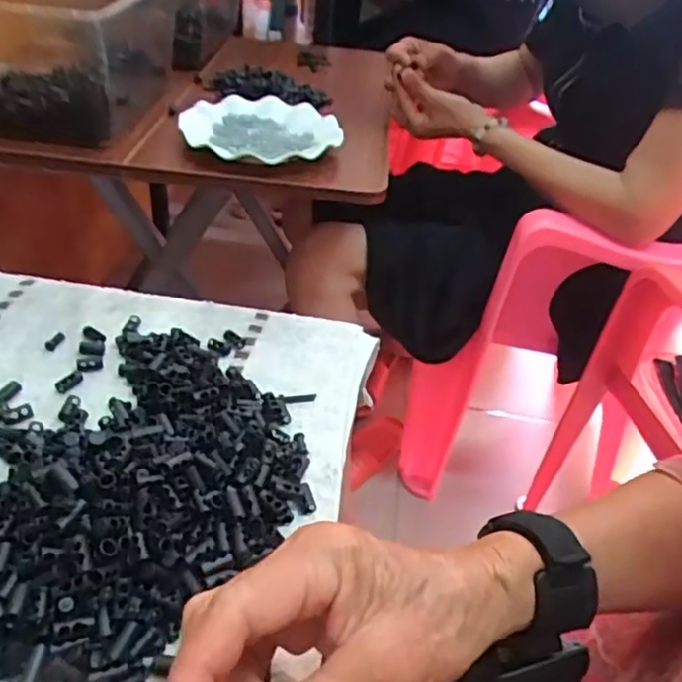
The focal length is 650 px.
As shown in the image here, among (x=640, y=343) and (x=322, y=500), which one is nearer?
(x=322, y=500)

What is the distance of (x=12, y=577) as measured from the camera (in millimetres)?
315

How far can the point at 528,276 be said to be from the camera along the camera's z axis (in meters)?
0.783

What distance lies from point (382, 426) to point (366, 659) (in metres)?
0.877

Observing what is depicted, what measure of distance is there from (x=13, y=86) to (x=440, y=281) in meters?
0.547

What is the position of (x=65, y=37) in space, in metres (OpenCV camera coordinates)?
(-0.390, -0.431, 0.919)

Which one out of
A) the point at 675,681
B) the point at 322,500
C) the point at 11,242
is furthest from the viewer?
the point at 11,242

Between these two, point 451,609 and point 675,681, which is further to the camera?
point 675,681

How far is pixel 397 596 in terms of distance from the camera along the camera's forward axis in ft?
0.811

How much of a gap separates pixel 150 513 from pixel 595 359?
628mm

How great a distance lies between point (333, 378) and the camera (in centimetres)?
49.4

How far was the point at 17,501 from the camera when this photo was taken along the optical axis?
0.344 metres

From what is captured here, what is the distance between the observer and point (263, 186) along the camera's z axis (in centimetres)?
70.2

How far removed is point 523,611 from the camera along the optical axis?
281 mm

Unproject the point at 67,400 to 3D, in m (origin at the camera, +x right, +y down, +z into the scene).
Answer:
(-0.186, 0.041, 0.441)

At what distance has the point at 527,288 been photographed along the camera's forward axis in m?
0.801

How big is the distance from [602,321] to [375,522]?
461 mm

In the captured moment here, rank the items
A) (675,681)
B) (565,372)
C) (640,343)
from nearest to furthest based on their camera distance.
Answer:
(675,681), (640,343), (565,372)

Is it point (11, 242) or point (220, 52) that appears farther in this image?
point (11, 242)

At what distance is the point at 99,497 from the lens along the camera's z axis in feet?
1.125

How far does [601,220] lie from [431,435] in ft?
1.388

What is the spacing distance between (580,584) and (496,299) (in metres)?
0.559

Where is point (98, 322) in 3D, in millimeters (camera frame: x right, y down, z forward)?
(-191, -14, 510)
